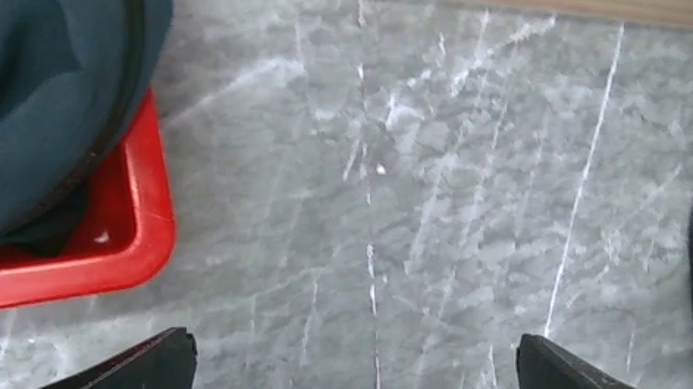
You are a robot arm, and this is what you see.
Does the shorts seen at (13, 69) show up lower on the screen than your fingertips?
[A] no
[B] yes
A
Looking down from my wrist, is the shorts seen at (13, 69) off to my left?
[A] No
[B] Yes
B
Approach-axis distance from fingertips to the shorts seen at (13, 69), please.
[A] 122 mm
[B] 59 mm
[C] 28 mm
B
